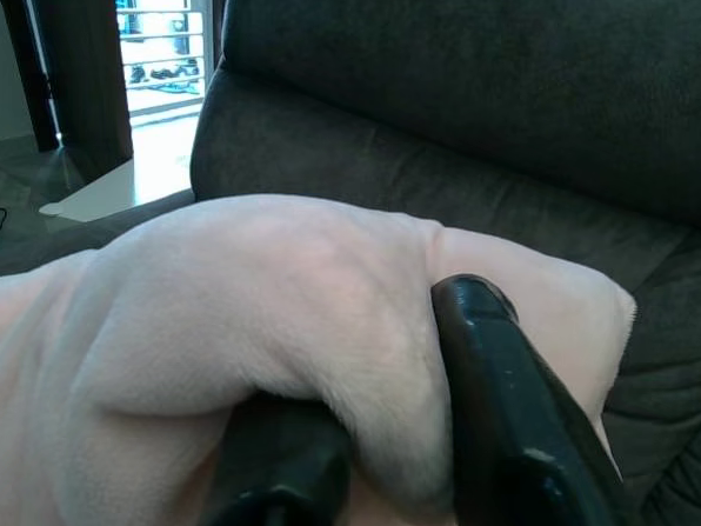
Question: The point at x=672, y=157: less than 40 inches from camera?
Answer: yes

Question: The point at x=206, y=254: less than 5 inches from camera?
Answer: yes

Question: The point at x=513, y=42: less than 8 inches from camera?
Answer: no

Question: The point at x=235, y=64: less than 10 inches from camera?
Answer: no

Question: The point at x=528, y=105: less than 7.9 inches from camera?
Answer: no

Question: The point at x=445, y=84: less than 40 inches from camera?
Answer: yes

